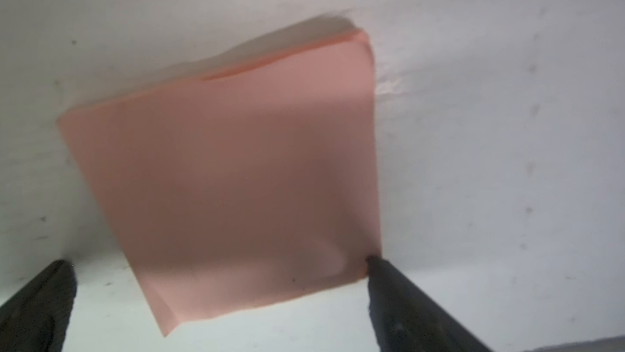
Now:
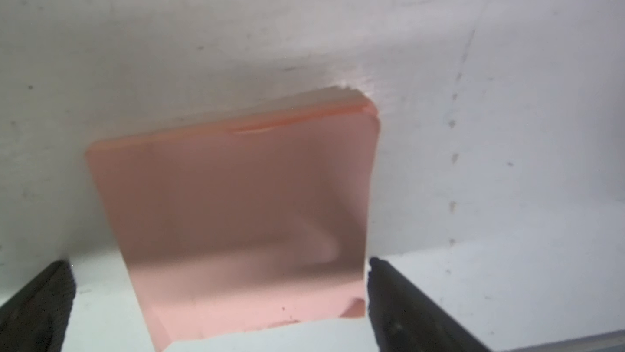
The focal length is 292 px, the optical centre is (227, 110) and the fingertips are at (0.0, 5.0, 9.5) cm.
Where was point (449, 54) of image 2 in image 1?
out of view
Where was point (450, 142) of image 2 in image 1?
[528, 92]
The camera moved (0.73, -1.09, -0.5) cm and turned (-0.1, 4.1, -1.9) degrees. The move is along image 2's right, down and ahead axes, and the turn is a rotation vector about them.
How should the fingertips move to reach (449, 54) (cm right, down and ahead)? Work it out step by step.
In image 1: out of view, so can't triangulate
Estimated depth ≈ 7.6 cm
Right of the camera = (x − centre x) × depth / focal length = (449 − 227) × 7.6 / 292 = 5.8 cm
Down from the camera = (y − centre y) × depth / focal length = (54 − 110) × 7.6 / 292 = -1.5 cm
From the fingertips = (right, down, depth) − fingertips = (5.8, -1.5, 7.6) − (0.0, 5.0, 9.5) = (5.8, -6.5, -1.9) cm
Between the fingers? no
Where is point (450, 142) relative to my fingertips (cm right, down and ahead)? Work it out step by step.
In image 1: (528, 92)
Lens distortion: small
Corrected for the turn = (528, 92) rotated by (0.1, -4.1, 1.9) degrees = (488, 102)
Shift in y = 102 − 142 = -40 px
Pixels from centre = 102 − 110 = -8 px
Depth = (focal length × move down − pixels from centre × move ahead) / shift = (292 × (-1.09) − (-8) × (-0.5)) / (-40) = (-318.28 − 4) / (-40) = -322.28 / (-40) = 8.1 cm
Right of the camera = (x − centre x) × depth / focal length = (450 − 227) × 8.1 / 292 = 6.2 cm
Down from the camera = (y − centre y) × depth / focal length = (142 − 110) × 8.1 / 292 = 0.9 cm
From the fingertips = (right, down, depth) − fingertips = (6.2, 0.9, 8.1) − (0.0, 5.0, 9.5) = (6.2, -4.1, -1.4) cm
Between the fingers? no
